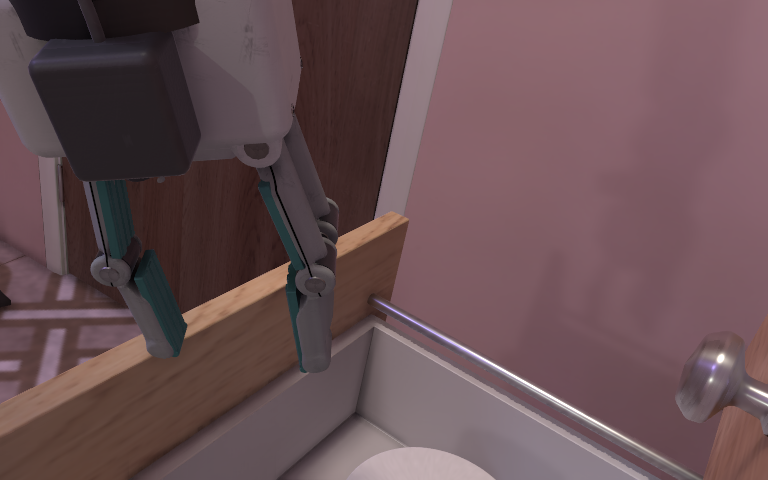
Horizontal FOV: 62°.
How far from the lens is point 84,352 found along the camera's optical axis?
4.396 feet

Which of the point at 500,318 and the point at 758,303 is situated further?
the point at 500,318

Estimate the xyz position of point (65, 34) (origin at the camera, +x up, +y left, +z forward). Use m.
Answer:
(0.052, 0.081, 0.162)

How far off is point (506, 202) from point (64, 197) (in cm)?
106.2

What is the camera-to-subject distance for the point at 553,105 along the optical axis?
0.814 meters

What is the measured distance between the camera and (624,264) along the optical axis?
83.8cm

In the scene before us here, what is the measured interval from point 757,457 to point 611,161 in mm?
628

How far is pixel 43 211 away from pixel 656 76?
134.4cm

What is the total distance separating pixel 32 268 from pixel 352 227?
0.944 m

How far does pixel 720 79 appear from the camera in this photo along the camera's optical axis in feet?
2.336

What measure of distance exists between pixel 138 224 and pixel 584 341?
937 millimetres

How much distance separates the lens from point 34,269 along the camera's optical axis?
1.551 meters

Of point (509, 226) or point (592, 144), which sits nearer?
point (592, 144)

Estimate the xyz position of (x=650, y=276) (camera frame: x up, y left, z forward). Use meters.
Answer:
(-0.047, -0.345, 0.826)

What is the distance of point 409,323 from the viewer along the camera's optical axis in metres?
0.487

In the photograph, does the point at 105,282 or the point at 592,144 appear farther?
the point at 592,144

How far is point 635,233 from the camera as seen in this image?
0.817 m

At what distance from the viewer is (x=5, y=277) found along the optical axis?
1.504 m

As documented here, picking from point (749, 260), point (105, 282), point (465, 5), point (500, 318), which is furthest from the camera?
point (500, 318)

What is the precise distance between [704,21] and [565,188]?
0.819 ft

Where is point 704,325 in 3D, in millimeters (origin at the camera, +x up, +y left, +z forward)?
(-109, -408, 812)

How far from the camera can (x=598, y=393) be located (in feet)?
3.020

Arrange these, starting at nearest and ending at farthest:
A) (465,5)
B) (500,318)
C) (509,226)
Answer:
(465,5), (509,226), (500,318)
